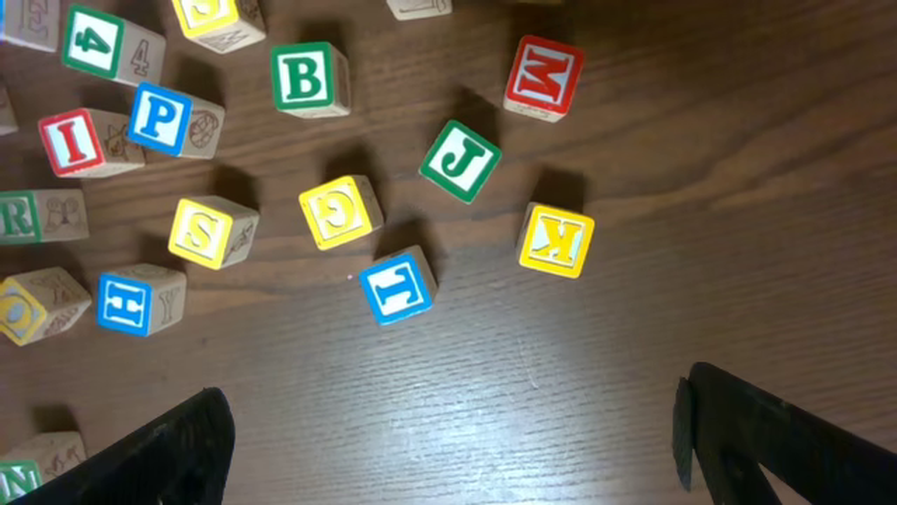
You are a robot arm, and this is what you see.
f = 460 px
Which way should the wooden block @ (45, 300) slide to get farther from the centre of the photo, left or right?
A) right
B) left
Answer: B
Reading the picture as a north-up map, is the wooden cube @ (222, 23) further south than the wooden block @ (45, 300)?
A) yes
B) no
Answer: B
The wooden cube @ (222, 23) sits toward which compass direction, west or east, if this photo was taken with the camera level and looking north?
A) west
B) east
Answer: A
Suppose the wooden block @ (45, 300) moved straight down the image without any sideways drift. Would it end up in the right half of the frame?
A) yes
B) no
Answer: B
